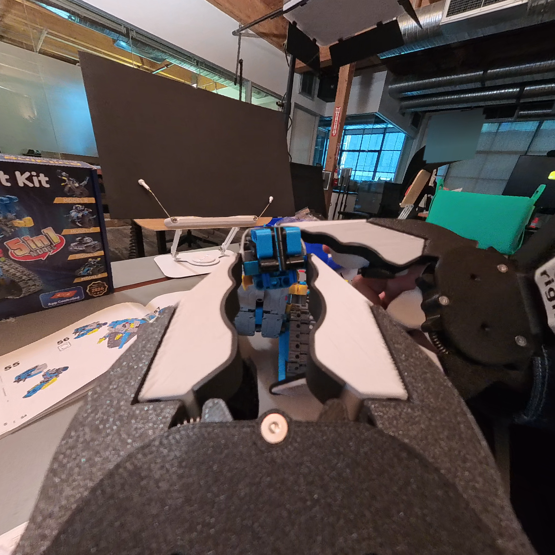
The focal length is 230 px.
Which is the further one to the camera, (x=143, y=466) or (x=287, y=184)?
(x=287, y=184)

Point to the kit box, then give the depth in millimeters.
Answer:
(51, 237), 346 millimeters

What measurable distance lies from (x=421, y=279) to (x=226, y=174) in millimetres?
512

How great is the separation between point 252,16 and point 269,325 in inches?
210.05

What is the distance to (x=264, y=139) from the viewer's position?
61.3 centimetres

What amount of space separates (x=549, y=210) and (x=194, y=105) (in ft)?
22.541

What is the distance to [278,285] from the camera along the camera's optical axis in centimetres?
14.0

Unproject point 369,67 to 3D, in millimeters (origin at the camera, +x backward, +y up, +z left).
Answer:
(-4634, 4179, -1832)

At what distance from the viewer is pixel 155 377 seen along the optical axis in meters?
0.066

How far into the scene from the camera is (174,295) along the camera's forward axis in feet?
1.447

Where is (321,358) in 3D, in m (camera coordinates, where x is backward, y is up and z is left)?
(-0.072, -0.025, -0.014)

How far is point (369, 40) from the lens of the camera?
706 mm

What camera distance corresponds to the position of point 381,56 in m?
3.263

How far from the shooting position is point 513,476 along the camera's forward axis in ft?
0.791

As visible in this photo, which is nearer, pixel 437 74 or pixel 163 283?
pixel 163 283

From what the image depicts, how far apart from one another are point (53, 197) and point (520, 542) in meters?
0.488

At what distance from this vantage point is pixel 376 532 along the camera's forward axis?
3.8 centimetres

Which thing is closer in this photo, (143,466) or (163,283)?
(143,466)
